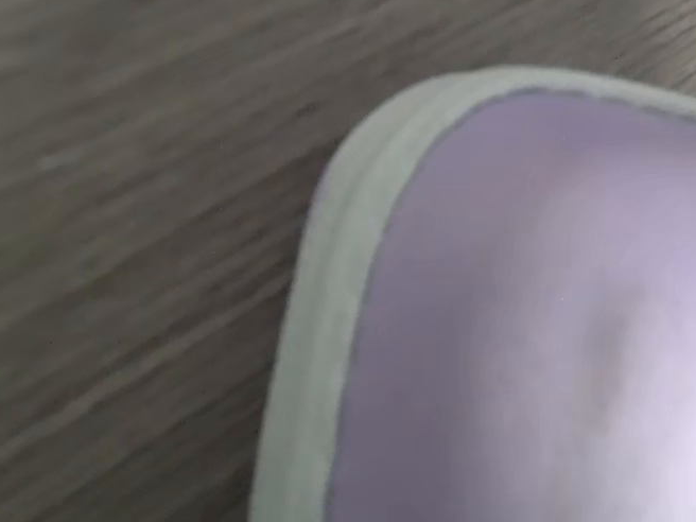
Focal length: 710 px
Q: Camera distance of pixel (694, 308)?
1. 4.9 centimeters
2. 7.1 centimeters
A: 2. 7.1 centimeters
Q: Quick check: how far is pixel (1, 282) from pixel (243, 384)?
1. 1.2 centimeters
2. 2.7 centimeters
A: 2. 2.7 centimeters
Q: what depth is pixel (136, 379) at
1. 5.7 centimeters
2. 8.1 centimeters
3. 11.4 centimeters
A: 2. 8.1 centimeters
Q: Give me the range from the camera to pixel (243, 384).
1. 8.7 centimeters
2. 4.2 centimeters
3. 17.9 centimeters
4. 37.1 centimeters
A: 1. 8.7 centimeters
